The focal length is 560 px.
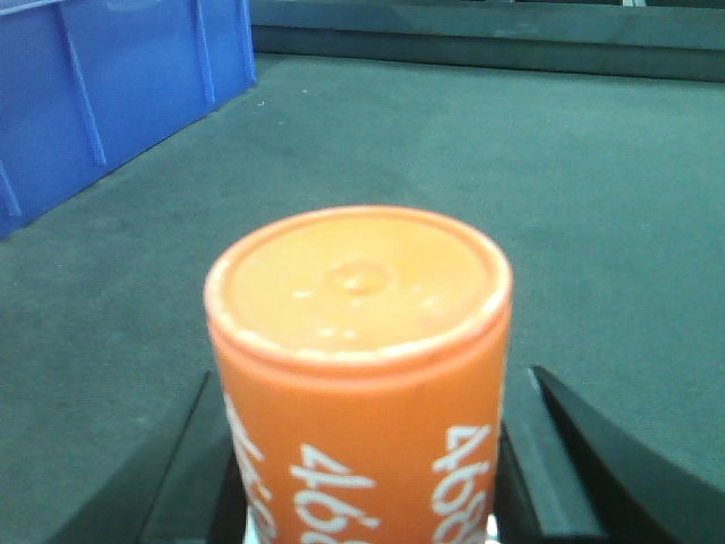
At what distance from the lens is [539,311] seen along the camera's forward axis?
1.189 feet

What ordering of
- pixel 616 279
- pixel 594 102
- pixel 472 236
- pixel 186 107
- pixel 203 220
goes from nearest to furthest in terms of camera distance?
pixel 472 236 < pixel 616 279 < pixel 203 220 < pixel 186 107 < pixel 594 102

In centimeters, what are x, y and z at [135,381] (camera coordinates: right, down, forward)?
(-12.7, 7.2, 31.6)

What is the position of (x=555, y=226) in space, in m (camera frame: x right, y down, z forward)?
(0.155, -0.022, 0.452)

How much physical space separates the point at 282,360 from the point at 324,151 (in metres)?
0.541

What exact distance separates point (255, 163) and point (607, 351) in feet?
1.233

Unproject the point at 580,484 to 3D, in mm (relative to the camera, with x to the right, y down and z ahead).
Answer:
(29, 31, 76)

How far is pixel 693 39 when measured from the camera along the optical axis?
29.02 inches

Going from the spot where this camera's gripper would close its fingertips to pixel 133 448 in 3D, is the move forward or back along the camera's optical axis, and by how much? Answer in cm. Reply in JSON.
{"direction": "forward", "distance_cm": 15.8}

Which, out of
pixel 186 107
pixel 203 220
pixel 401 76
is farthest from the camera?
pixel 401 76

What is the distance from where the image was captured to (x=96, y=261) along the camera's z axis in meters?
0.420

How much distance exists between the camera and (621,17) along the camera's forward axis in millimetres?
758

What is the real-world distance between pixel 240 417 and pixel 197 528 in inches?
0.57

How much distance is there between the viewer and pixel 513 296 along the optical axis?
14.76 inches

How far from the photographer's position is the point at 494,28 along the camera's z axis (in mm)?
811

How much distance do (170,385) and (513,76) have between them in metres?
0.668

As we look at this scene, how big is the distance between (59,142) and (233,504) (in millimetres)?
487

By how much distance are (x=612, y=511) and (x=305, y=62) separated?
2.963 feet

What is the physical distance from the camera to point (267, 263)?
83 mm

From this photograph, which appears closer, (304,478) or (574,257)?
(304,478)

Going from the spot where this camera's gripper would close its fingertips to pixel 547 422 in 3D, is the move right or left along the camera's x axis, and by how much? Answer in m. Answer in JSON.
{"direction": "right", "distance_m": 0.028}

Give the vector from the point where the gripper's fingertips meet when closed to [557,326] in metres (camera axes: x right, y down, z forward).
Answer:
(0.120, 0.016, 0.228)

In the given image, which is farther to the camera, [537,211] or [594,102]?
[594,102]

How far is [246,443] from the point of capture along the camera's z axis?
72 mm

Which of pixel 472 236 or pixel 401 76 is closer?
pixel 472 236

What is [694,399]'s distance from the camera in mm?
297

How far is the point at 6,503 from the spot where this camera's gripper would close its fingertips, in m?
0.223
